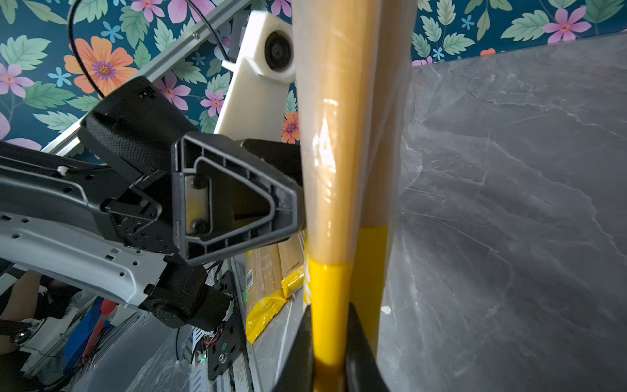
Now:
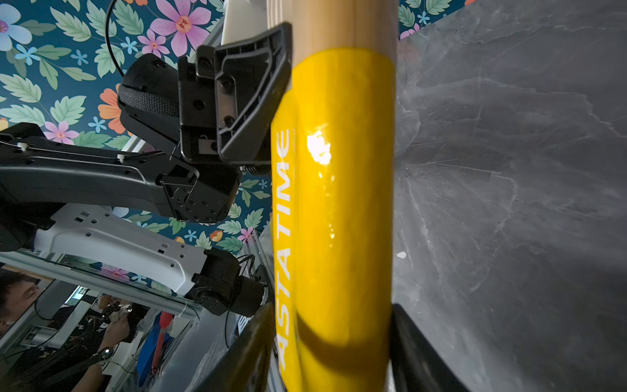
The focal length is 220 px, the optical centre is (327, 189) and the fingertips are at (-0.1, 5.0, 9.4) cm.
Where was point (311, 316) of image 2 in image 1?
out of view
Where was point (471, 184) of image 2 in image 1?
[467, 254]
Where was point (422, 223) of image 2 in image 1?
[412, 280]
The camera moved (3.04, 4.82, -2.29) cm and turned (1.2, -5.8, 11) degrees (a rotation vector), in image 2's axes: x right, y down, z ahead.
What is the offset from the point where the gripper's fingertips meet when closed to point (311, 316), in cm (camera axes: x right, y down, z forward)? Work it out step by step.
Match in image 1: out of view, so can't triangulate
Estimated depth ≈ 7.6 cm
Right of the camera ≈ -0.6 cm
Down from the camera ≈ 4.1 cm
From the fingertips = (right, down, depth) - fingertips = (-0.6, 4.1, 7.6) - (-0.1, 5.0, 9.4) = (-0.5, -0.9, -1.8) cm
Between the fingers? maybe
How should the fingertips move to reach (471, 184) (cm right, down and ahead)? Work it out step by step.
Match in image 1: (467, 254)
Lens distortion: small, but non-square pixels can throw off triangulation
Estimated depth ≈ 26.4 cm
Right of the camera ≈ 17.1 cm
Down from the camera ≈ -0.6 cm
From the fingertips = (right, down, depth) - fingertips = (17.1, -0.6, 26.4) - (-0.1, 5.0, 9.4) = (17.2, -5.6, 17.0) cm
Between the fingers? no
